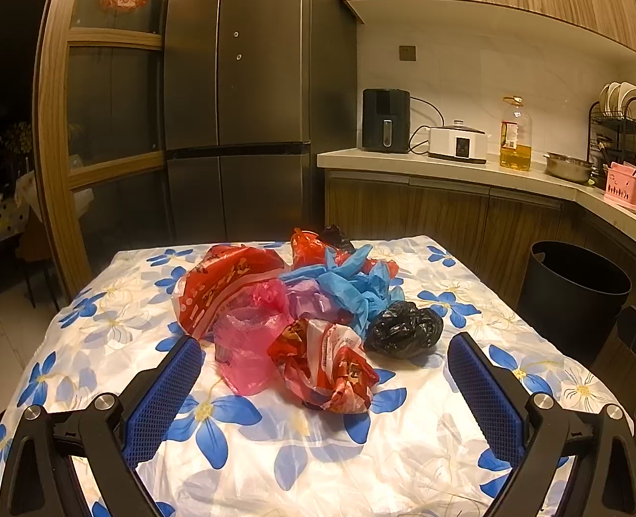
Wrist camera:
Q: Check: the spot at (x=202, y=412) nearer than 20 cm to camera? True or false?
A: false
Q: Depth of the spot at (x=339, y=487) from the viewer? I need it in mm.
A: 186 mm
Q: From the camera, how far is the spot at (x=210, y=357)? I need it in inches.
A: 12.2 in
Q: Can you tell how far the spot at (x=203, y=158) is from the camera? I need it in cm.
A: 112.3 cm
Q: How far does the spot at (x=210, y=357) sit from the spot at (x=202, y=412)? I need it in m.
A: 0.080 m
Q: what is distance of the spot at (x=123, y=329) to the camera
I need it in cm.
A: 33.7 cm
